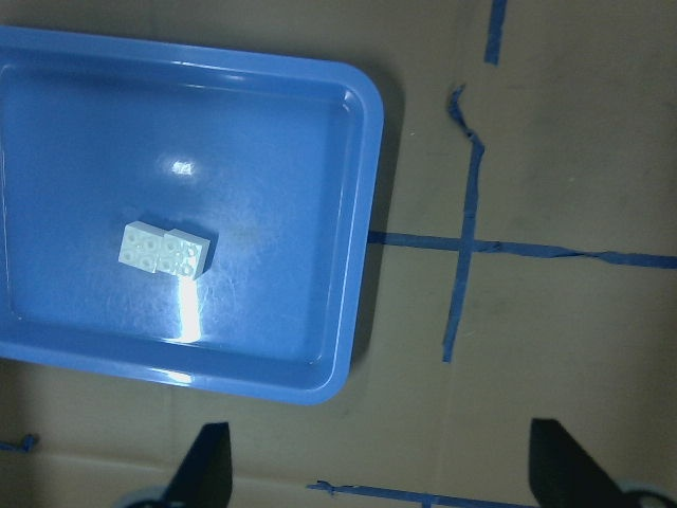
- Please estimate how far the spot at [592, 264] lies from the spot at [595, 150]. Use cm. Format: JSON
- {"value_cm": 8.7}
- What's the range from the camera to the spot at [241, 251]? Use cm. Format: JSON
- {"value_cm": 40.4}
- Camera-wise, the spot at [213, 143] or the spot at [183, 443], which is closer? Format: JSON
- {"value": "spot at [213, 143]"}
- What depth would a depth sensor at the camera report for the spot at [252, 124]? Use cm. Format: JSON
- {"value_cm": 37.8}
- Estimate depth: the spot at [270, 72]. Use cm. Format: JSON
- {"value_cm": 33.9}
